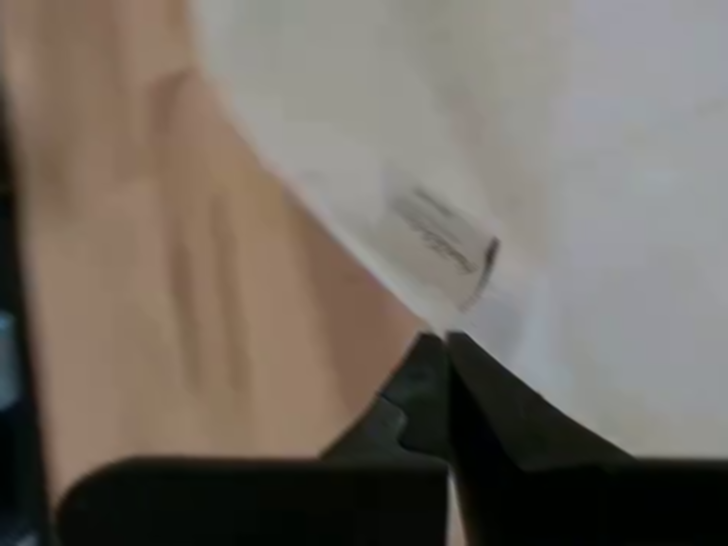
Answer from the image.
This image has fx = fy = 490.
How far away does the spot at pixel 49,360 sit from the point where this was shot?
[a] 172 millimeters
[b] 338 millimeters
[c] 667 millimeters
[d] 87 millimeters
b
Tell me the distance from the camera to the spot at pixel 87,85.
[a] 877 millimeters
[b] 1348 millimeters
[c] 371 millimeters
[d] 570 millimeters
c
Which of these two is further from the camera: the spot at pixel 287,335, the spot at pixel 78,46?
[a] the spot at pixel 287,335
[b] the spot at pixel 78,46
b
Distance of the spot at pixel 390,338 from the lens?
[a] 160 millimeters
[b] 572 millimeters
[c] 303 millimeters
c
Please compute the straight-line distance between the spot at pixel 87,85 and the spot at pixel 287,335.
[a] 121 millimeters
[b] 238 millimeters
b
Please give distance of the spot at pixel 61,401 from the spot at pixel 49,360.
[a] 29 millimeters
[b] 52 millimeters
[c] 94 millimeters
a
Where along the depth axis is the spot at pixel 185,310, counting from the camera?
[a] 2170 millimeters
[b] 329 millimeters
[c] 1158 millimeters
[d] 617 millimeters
b
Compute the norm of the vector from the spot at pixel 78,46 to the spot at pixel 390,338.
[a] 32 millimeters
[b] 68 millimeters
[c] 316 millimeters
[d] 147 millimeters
c
